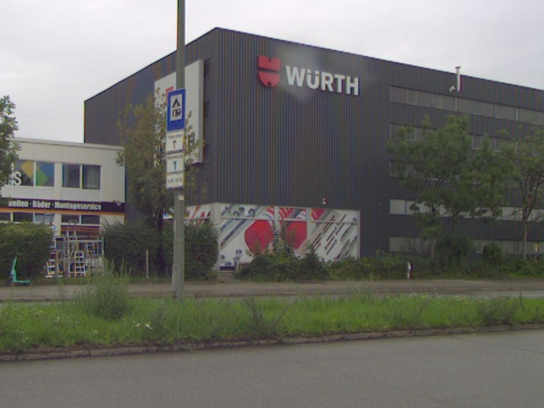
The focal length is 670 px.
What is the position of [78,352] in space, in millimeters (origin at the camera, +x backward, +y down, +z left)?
(-7738, 1724, 2327)

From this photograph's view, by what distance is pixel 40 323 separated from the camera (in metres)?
7.92

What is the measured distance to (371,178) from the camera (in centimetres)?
4150

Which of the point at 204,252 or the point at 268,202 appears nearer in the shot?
the point at 204,252

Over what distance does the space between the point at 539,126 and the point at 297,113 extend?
1569 centimetres

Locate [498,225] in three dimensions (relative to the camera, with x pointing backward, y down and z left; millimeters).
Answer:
(-48524, 1473, -14878)

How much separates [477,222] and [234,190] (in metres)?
19.2

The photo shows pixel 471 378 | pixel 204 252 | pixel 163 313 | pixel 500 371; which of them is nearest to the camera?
pixel 471 378

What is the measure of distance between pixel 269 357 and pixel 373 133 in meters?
34.6

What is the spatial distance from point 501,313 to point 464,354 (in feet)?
13.7

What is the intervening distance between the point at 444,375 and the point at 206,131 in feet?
94.1

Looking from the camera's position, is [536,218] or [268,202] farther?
[536,218]

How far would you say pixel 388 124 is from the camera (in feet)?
139

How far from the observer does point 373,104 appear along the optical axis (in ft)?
137

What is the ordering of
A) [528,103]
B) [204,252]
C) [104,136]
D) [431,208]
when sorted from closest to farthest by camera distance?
1. [204,252]
2. [431,208]
3. [104,136]
4. [528,103]

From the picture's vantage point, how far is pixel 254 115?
36.5m

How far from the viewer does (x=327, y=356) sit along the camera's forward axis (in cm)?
834

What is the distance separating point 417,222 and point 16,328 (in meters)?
32.6

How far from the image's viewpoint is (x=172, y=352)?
8271 millimetres

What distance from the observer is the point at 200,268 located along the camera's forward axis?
2953 centimetres

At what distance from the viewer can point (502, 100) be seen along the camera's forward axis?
49.0 m

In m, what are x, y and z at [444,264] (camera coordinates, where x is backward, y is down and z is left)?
(-39.16, 3.30, -9.28)

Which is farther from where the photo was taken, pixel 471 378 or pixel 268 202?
pixel 268 202
